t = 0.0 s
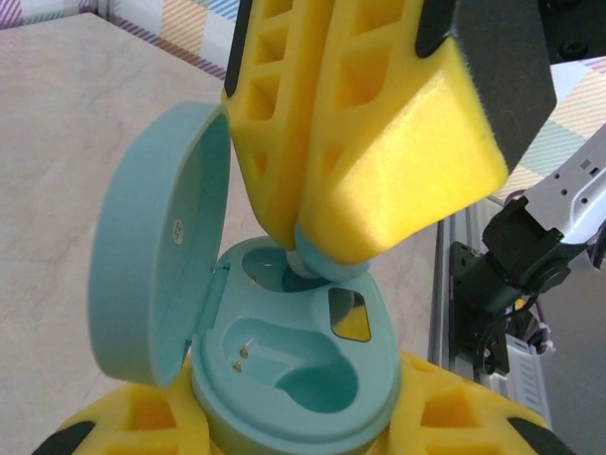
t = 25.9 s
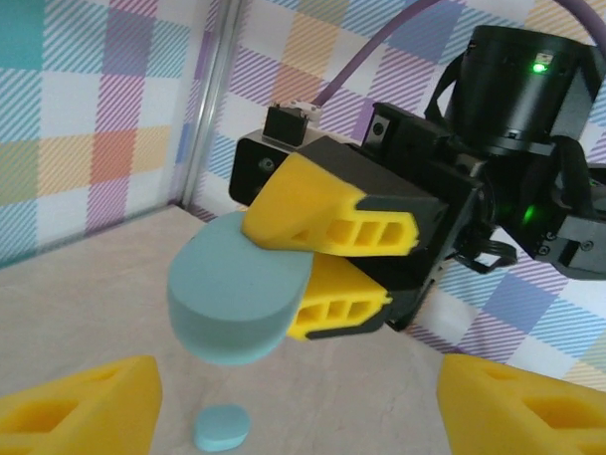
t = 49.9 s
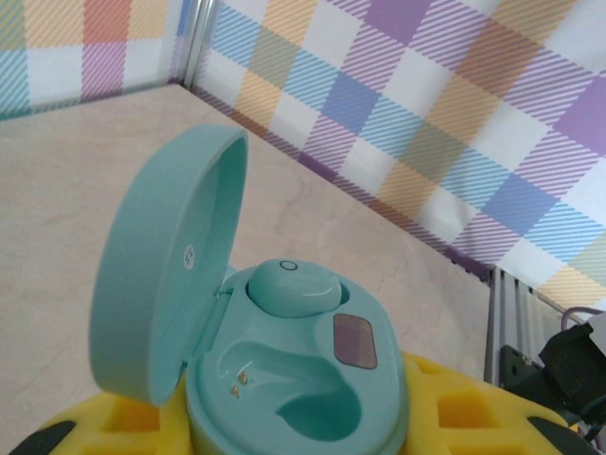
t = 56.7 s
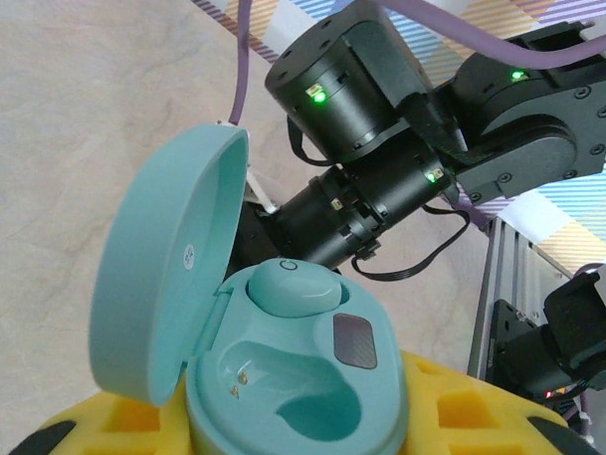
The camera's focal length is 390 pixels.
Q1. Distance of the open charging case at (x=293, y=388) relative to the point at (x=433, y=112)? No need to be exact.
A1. The direct distance between the point at (x=433, y=112) and the open charging case at (x=293, y=388) works out to 17 centimetres.

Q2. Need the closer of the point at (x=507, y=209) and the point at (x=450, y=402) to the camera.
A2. Looking at the point at (x=507, y=209) and the point at (x=450, y=402), what sits nearer the lens is the point at (x=450, y=402).

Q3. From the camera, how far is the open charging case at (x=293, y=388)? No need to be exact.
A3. The estimated depth of the open charging case at (x=293, y=388) from the camera is 7 centimetres.

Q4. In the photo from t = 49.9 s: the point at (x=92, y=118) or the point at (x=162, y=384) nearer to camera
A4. Of the point at (x=92, y=118) and the point at (x=162, y=384), the camera is closer to the point at (x=162, y=384).

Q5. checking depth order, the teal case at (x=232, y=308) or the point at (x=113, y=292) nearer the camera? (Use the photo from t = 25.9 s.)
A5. From the camera's viewpoint, the closer of the teal case at (x=232, y=308) and the point at (x=113, y=292) is the teal case at (x=232, y=308).

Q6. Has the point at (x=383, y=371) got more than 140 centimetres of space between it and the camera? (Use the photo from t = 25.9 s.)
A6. Nope

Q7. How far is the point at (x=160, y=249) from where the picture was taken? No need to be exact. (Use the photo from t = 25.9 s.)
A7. The depth of the point at (x=160, y=249) is 67 centimetres.

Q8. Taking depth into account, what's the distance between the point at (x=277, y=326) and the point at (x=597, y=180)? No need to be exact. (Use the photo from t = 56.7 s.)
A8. The distance separating the point at (x=277, y=326) and the point at (x=597, y=180) is roughly 70 centimetres.

